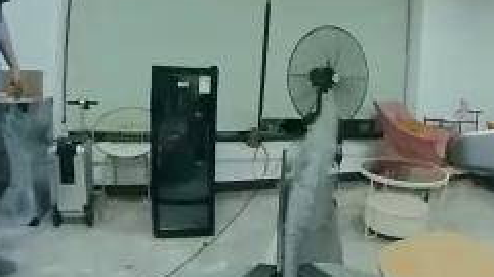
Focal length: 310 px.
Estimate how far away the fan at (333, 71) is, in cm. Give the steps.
Real size ≈ 67.8 cm
Edges: (287, 71), (367, 71)
Size in pixels = 367 - 287 = 80 px
Depth = focal length × real size / size in pixels = 310 × 67.8 / 80 = 262.7 cm
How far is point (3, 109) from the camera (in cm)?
154.6
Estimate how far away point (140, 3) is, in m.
2.503
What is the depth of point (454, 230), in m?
2.027
